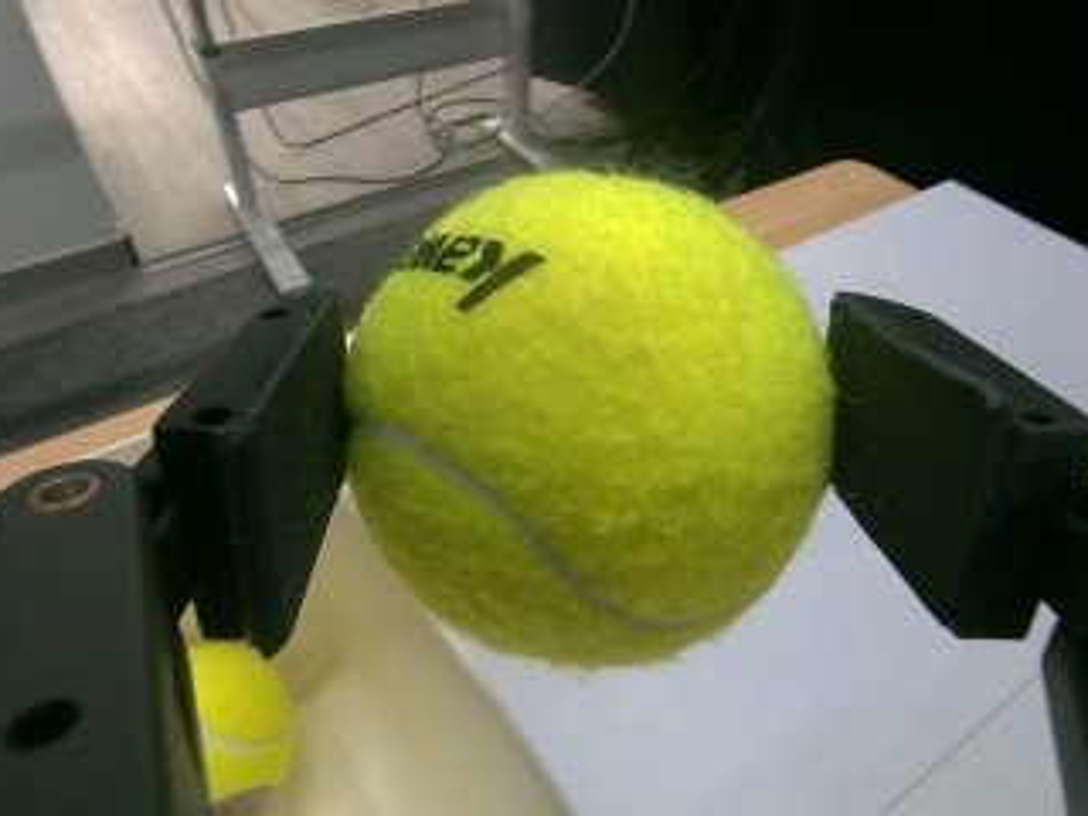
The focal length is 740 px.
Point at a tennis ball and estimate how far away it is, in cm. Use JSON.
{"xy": [589, 382], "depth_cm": 6.7}
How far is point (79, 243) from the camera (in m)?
1.58
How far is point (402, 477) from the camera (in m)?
0.08
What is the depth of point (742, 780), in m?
0.29
